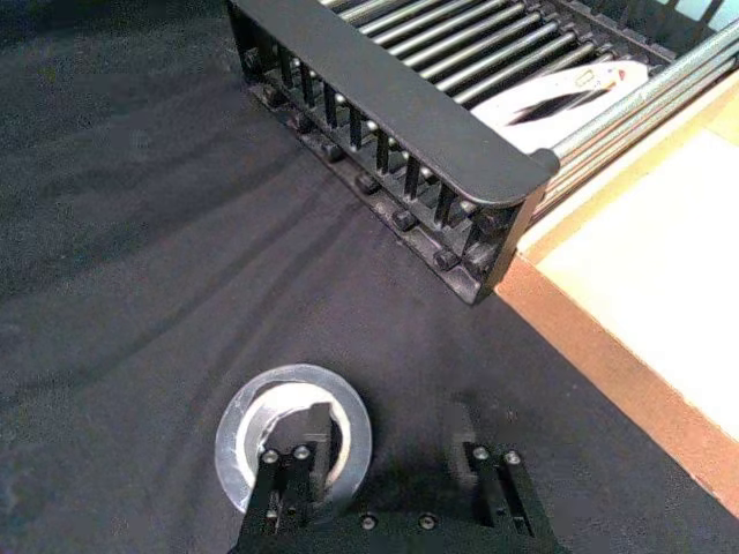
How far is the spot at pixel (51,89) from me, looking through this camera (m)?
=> 0.311 m
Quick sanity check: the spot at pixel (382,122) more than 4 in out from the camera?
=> yes
